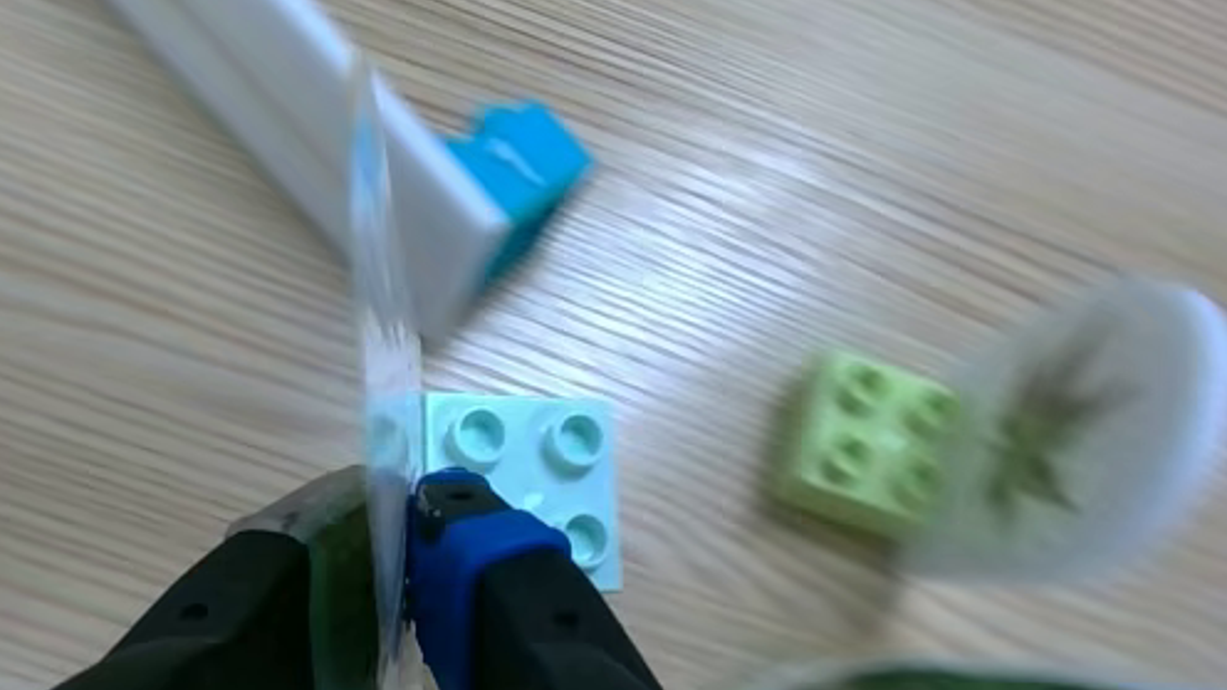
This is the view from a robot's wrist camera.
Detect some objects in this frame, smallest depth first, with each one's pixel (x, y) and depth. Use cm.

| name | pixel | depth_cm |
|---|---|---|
| blue toy block | [550, 458] | 19.2 |
| blue toy block | [523, 157] | 19.8 |
| mint green toy block | [862, 448] | 20.9 |

